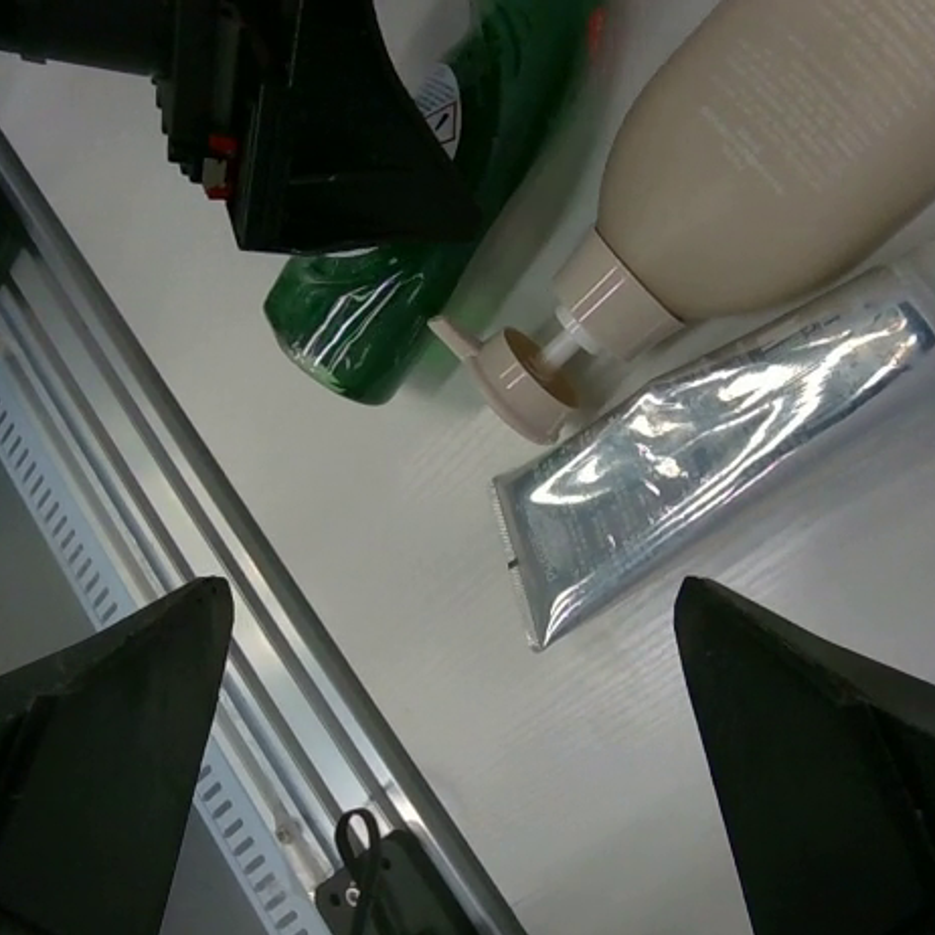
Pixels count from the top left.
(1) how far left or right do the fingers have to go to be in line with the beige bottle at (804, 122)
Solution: 10.0 cm right.
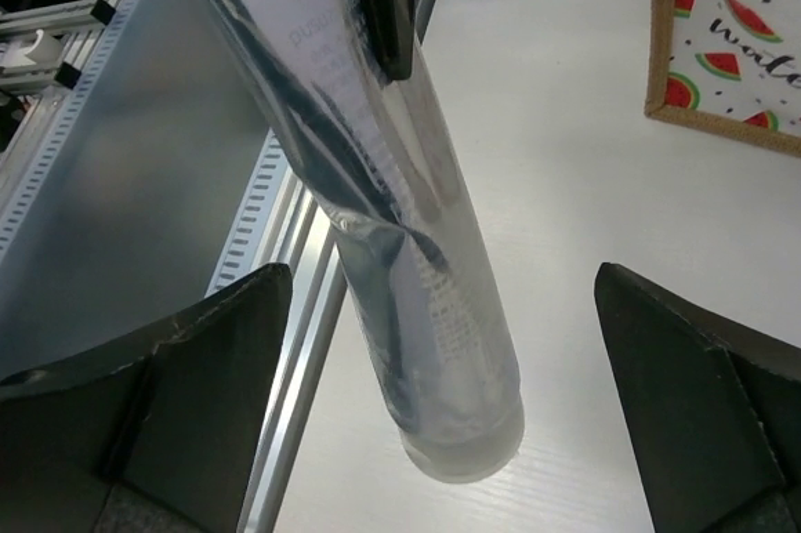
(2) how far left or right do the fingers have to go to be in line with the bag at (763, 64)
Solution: 17.6 cm right.
